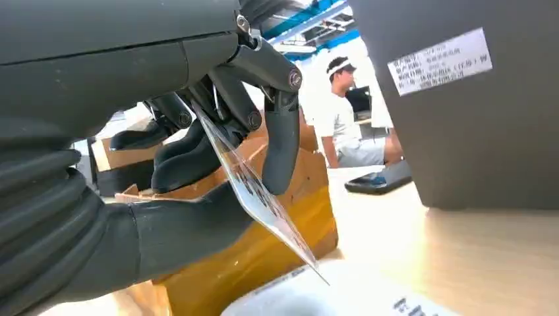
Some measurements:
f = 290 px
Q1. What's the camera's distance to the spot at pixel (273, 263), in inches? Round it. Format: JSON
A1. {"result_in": 9}

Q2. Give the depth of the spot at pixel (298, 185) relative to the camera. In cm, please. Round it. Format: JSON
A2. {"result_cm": 24}

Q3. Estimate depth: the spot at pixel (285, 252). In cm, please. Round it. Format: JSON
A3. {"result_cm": 23}

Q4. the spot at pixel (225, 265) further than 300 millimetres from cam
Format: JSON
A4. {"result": false}

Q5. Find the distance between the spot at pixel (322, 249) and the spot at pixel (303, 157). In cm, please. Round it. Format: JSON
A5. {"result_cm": 9}

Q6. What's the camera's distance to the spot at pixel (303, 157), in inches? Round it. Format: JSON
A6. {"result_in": 10}

